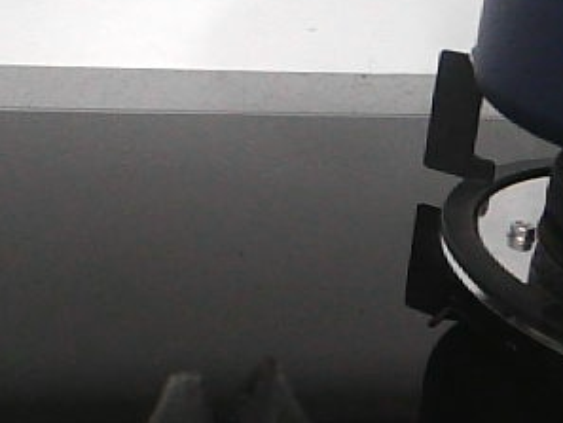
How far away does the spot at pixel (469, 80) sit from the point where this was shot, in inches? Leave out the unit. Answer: 14.4
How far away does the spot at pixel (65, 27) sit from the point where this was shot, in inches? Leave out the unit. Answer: 21.0
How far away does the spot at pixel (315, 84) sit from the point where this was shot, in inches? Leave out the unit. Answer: 21.2
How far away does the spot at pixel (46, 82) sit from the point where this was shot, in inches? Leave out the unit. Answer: 20.0
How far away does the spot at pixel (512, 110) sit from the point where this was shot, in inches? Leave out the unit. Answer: 11.5
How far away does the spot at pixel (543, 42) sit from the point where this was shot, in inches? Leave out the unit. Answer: 10.9
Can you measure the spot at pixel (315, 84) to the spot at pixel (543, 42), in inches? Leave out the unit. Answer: 10.6
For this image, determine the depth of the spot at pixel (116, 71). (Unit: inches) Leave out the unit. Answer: 21.2
